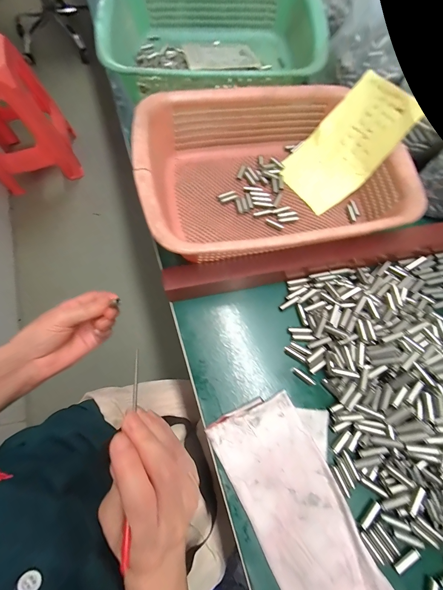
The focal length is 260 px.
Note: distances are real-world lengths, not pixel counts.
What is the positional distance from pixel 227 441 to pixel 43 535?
0.482 feet

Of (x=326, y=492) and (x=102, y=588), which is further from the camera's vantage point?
(x=326, y=492)

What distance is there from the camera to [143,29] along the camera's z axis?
41.4 cm

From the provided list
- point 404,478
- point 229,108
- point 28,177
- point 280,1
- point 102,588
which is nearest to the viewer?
point 102,588

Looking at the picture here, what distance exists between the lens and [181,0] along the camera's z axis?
0.408m

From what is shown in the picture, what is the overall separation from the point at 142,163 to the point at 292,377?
0.893 feet

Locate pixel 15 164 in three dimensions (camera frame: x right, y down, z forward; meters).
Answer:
(-0.956, -0.609, 1.195)

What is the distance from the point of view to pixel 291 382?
273mm

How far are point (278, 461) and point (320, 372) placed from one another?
9.6 centimetres

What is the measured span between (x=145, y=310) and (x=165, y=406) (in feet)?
3.586

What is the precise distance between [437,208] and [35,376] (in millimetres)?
509

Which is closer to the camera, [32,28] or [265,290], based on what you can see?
[265,290]

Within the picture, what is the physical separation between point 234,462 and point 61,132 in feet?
5.317

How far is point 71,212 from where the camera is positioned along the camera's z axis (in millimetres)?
1326

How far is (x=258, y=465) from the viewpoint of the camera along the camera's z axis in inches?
9.59

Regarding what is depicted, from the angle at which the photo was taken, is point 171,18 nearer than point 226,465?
No

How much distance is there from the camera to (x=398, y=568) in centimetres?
21.4

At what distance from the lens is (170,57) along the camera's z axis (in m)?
0.416

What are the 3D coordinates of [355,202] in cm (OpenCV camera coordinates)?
(17.9, -12.4, 34.5)

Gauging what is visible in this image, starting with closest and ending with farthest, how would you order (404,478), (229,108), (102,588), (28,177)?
(102,588), (404,478), (229,108), (28,177)

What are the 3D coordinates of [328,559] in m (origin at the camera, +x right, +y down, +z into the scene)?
(0.091, 0.226, 0.219)

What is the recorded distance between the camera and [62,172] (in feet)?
4.313

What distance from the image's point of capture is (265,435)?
25.3 centimetres
